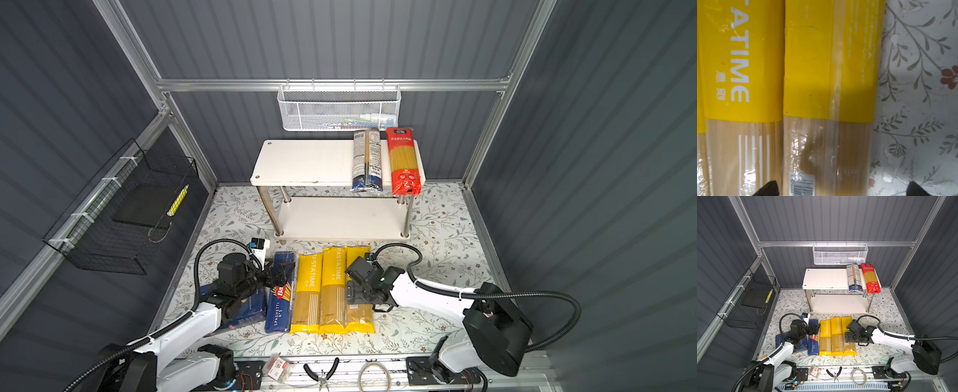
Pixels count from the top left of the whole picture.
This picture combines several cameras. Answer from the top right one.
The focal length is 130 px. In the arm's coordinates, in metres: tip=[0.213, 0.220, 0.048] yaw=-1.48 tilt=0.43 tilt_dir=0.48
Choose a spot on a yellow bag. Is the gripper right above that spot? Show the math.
Yellow bag: pixel (823, 71)
Where the gripper would land: (843, 179)
Error right in the image ≈ -0.014 m
Error up in the image ≈ 0.081 m
Image right, in the arm's axes = (cos(yaw), sin(yaw)) = (cos(-1.48), sin(-1.48)) = (0.091, -0.996)
Image up, in the arm's axes = (-sin(yaw), cos(yaw)) = (0.996, 0.091)
Move = error right × image right + error up × image up = -0.014 × (0.091, -0.996) + 0.081 × (0.996, 0.091) = (0.079, 0.021) m
New position = tip + move = (0.213, 0.220) + (0.079, 0.021) = (0.292, 0.241) m
Length of the move = √(0.079² + 0.021²) = 0.082 m
Lined up (within 0.02 m)? 0.082 ≥ 0.02, so no
